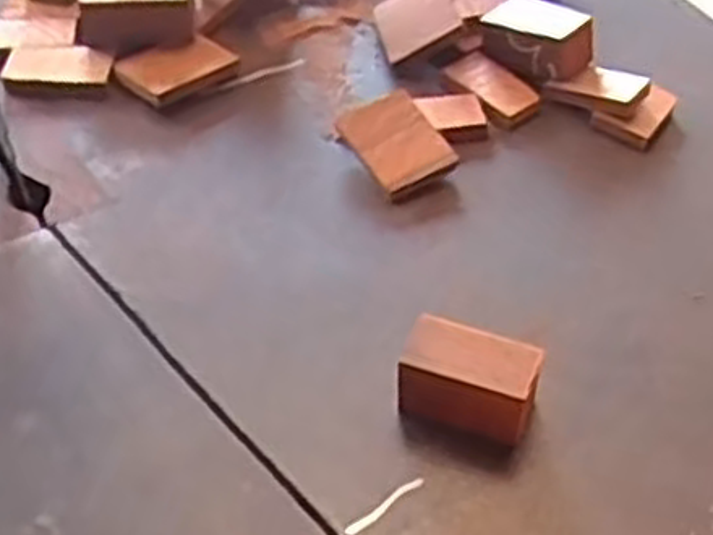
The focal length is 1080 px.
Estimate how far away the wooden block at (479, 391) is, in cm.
45.6
